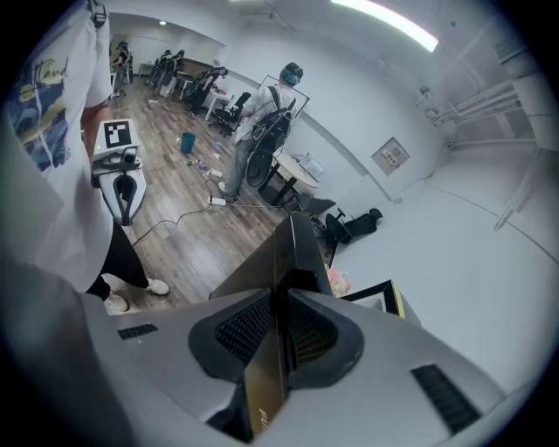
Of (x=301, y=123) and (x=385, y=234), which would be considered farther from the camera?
(x=301, y=123)

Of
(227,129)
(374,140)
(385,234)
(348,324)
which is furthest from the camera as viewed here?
(227,129)

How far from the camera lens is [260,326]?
0.294ft

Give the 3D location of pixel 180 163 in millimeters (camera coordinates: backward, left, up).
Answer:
(-1562, 1476, 897)

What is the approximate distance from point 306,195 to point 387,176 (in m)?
1.65

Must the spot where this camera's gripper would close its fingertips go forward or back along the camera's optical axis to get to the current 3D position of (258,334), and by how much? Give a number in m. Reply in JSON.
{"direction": "back", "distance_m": 0.023}

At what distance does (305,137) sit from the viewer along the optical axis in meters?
2.38

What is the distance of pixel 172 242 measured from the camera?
1.03 meters

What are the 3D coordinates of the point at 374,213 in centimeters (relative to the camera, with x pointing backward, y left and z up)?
(-204.7, -163.5, 20.1)

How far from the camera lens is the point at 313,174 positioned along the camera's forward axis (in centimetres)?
201.9

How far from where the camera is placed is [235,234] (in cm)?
151.2

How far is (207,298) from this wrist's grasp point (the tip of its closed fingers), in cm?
121.1

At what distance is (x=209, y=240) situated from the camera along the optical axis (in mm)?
1273

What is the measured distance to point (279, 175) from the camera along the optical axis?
10.183ft

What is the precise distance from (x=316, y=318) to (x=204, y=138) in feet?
10.89

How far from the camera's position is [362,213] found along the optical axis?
7.895 ft

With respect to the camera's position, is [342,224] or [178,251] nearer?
[178,251]

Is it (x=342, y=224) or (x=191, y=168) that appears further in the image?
(x=342, y=224)

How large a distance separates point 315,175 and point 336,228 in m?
0.99

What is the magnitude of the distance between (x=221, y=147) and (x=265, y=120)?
185.5 cm

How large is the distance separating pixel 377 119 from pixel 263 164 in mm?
2202

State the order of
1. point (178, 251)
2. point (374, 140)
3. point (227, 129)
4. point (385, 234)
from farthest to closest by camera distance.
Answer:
1. point (227, 129)
2. point (374, 140)
3. point (385, 234)
4. point (178, 251)

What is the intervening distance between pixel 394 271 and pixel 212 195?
229.9cm

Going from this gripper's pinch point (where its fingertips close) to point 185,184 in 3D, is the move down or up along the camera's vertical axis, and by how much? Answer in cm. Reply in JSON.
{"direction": "up", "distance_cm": 57.1}

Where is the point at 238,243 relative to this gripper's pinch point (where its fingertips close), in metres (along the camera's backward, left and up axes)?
(-1.370, 0.480, -0.158)

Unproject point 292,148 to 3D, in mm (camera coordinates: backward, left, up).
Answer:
(-2599, -234, 1629)

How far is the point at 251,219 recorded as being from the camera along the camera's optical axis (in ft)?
5.90
